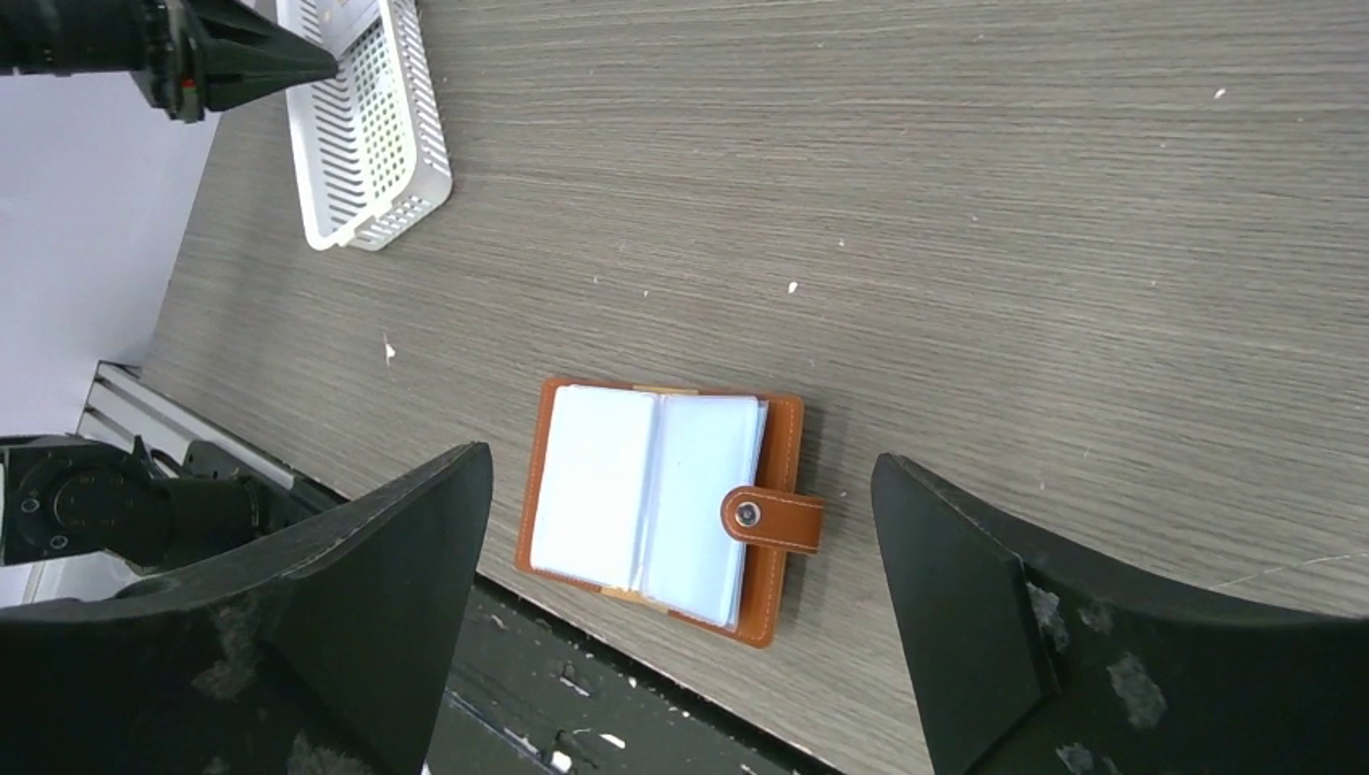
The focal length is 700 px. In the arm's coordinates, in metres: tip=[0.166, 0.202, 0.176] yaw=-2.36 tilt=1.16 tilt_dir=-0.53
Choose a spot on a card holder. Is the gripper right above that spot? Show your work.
Card holder: pixel (772, 517)
Going straight down, the gripper lands at: (883, 504)
Error right in the image ≈ -0.031 m
Error up in the image ≈ -0.006 m
Image right, in the arm's axes = (cos(yaw), sin(yaw)) = (cos(-2.36), sin(-2.36)) = (-0.710, -0.704)
Image up, in the arm's axes = (-sin(yaw), cos(yaw)) = (0.704, -0.710)
Move = error right × image right + error up × image up = -0.031 × (-0.710, -0.704) + (-0.006) × (0.704, -0.710) = (0.018, 0.026) m
New position = tip + move = (0.166, 0.202) + (0.018, 0.026) = (0.184, 0.228) m
Length of the move = √(0.018² + 0.026²) = 0.032 m
Lined up (within 0.02 m)? 0.032 ≥ 0.02, so no
